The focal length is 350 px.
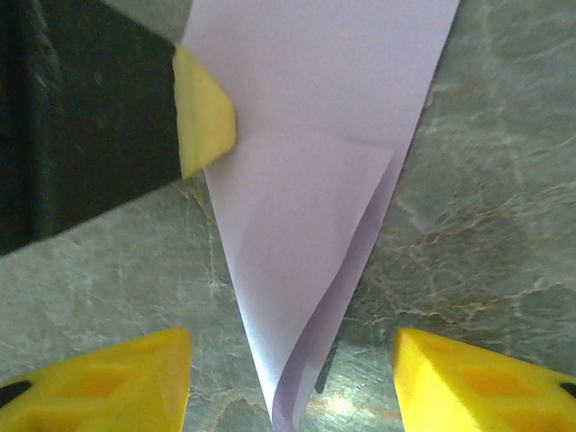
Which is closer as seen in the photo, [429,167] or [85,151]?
[85,151]

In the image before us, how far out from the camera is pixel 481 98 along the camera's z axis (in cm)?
9.6

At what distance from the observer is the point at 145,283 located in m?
0.148

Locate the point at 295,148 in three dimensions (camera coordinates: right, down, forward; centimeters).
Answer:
(0.1, -2.2, 11.9)

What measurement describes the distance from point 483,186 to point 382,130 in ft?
0.108

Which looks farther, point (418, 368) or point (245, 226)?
point (245, 226)

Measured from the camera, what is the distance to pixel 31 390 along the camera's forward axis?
6.2cm

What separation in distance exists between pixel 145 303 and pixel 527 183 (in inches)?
5.67

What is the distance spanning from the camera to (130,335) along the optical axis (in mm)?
152

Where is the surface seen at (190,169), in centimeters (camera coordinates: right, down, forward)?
(-2.8, -1.2, 9.6)

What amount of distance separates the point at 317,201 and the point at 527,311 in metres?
0.066

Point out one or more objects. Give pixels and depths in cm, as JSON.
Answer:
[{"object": "grey marbled table", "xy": [490, 226], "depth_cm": 9.5}, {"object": "thin pale lilac paper sheet", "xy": [297, 207], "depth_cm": 11.9}]

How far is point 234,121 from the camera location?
0.124 m

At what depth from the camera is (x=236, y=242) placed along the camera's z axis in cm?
12.9

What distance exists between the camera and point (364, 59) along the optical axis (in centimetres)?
10.9

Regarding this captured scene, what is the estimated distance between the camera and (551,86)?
89 millimetres

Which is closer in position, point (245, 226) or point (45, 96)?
point (45, 96)

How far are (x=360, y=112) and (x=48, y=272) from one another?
0.171m
